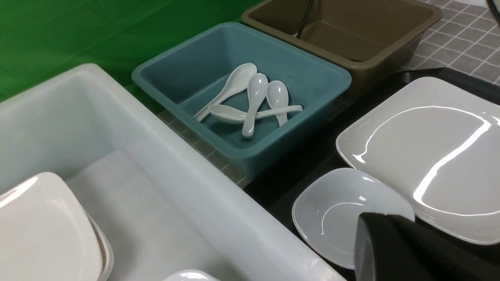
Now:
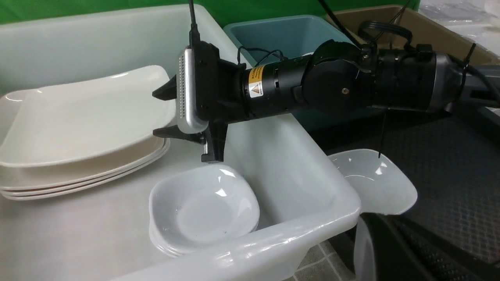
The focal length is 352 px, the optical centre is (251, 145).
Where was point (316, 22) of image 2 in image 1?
[232, 28]
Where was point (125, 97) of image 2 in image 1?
[44, 206]
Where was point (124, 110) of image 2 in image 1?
[47, 224]
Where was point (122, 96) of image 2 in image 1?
[39, 206]
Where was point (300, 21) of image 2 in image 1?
[217, 33]
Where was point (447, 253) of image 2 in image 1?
on the gripper
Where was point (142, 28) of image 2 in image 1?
[30, 118]
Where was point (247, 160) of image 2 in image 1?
[214, 238]
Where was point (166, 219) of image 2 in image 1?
out of view
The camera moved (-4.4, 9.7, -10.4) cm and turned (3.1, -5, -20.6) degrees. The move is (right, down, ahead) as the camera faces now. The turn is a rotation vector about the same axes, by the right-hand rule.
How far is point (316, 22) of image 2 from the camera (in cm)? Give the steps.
Same point in image 1: (232, 28)
Lens distortion: small
Without the rotation = (232, 28) rotated by (-3.1, 5, 20.6) degrees = (301, 54)
Shift in y = 54 − 22 = 32 px
Pixels from centre = 54 − 145 = -91 px
Depth = (focal length × move down − pixels from centre × move ahead) ÷ shift = (352 × 9.7 − (-91) × (-10.4)) ÷ 32 = (3414.4 − 946.4) ÷ 32 = 2468 ÷ 32 = 77.1 cm
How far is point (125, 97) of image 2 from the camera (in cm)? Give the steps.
Same point in image 1: (44, 206)
Lens distortion: small
Without the rotation = (44, 206) rotated by (-3.1, 5, 20.6) degrees = (71, 153)
Shift in y = 153 − 97 = 56 px
Pixels from centre = 153 − 145 = 8 px
Depth = (focal length × move down − pixels from centre × move ahead) ÷ shift = (352 × 9.7 − 8 × (-10.4)) ÷ 56 = (3414.4 − (-83.2)) ÷ 56 = 3497.6 ÷ 56 = 62.5 cm
